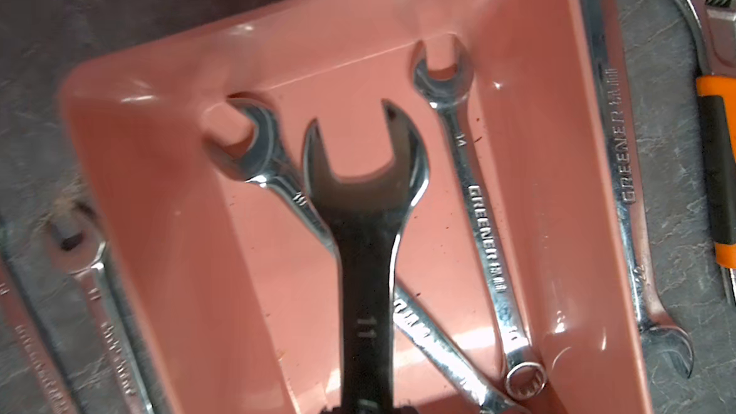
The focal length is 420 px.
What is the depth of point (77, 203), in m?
0.21
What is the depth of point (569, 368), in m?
0.21
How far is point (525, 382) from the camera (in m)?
0.23
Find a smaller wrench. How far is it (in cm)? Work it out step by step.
Position in the image: (444, 92)
Endpoints: (443, 79), (522, 400)
Span in pixels = √((522 − 443)² + (400 − 79)²) = 331 px
Physical span ≈ 16.5 cm
Distance = focal length × physical span ÷ span in pixels = 420 × 16.5 ÷ 331 = 20.9 cm
